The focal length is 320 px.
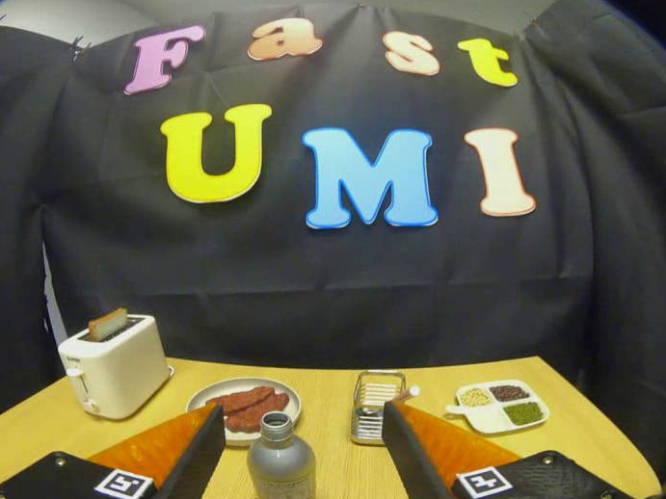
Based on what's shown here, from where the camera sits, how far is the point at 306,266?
0.721m

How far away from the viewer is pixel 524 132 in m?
0.691

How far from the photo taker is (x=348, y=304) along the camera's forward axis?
0.716 metres

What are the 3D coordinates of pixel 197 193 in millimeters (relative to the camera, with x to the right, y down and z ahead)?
(-338, -172, 737)

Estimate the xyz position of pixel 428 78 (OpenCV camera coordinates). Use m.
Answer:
(0.268, -0.546, 0.719)

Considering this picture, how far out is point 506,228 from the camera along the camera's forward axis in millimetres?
684

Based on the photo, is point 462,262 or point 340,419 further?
point 462,262

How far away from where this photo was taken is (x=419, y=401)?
18.30 inches

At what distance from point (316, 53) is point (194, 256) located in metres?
0.729

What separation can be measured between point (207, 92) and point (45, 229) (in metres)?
0.746

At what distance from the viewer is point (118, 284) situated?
745mm

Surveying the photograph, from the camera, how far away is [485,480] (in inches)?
2.26

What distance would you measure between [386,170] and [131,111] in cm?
78.4

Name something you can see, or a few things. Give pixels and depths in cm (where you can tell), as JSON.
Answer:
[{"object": "white toaster", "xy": [114, 365], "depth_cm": 38.7}, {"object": "small metal rack", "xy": [377, 405]}, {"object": "small clear bottle", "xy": [281, 470]}]

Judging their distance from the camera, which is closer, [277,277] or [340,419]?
[340,419]

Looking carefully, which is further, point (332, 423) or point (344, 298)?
point (344, 298)

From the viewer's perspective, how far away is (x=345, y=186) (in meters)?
0.721

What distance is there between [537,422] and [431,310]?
0.400 m
